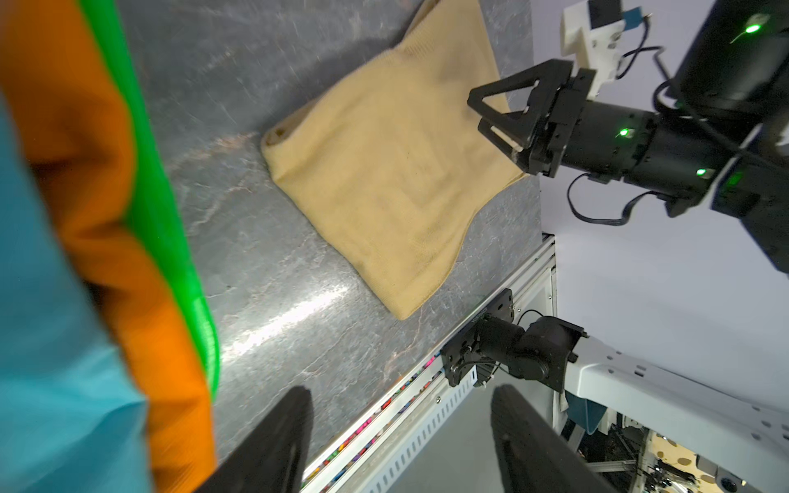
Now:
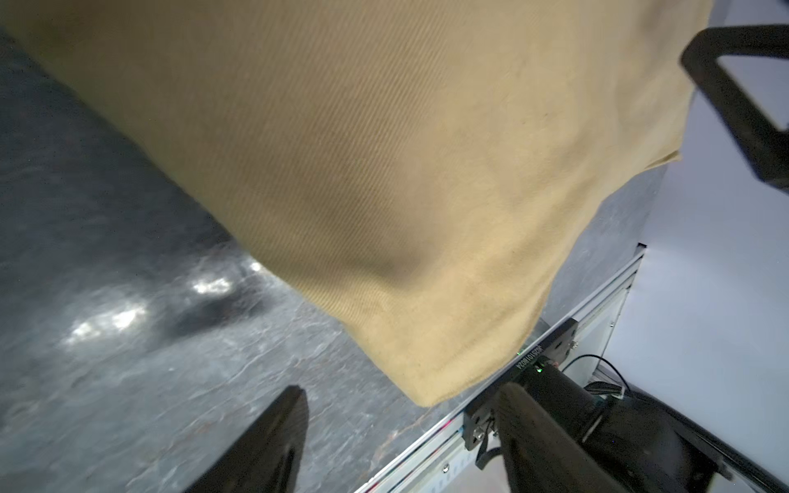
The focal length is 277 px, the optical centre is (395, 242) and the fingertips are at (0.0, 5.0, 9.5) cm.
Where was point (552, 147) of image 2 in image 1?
[434, 180]
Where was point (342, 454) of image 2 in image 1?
[366, 360]
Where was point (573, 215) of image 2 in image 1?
[456, 209]
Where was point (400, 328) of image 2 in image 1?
[381, 262]
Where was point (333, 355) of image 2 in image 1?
[353, 291]
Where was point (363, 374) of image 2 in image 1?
[370, 305]
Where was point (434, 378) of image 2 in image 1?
[404, 295]
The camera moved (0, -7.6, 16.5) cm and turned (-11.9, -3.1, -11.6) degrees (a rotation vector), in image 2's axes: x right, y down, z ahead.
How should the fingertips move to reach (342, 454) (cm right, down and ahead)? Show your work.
In image 1: (366, 360)
Lens distortion: small
Without the rotation = (366, 360) rotated by (11.9, 3.1, 11.6) degrees = (366, 291)
Shift in y = 291 - 454 = -163 px
Pixels from centre = 291 - 242 = 49 px
Depth = (focal length · move down - pixels from centre · move ahead) / shift = (277 · (-7.6) - 49 · 16.5) / (-163) = (-2105.2 - 808.5) / (-163) = -2913.7 / (-163) = 17.9 cm
Right of the camera ≈ -3.4 cm
Down from the camera ≈ 12.8 cm
From the fingertips = (right, down, depth) - fingertips = (-3.4, 12.8, 17.9) - (0.0, 5.0, 9.5) = (-3.4, 7.8, 8.4) cm
Would closing now pinch that exact spot? no
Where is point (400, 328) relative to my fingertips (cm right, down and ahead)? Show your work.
In image 1: (381, 262)
Lens distortion: small
Without the rotation = (381, 262) rotated by (11.9, 3.1, 11.6) degrees = (398, 203)
Shift in y = 203 - 328 = -125 px
Pixels from centre = 203 - 242 = -39 px
Depth = (focal length · move down - pixels from centre · move ahead) / shift = (277 · (-7.6) - (-39) · 16.5) / (-125) = (-2105.2 - (-643.5)) / (-125) = -1461.7 / (-125) = 11.7 cm
Right of the camera ≈ 0.2 cm
Down from the camera ≈ 3.4 cm
From the fingertips = (right, down, depth) - fingertips = (0.2, 3.4, 11.7) - (0.0, 5.0, 9.5) = (0.2, -1.6, 2.2) cm
Would closing now pinch that exact spot? no
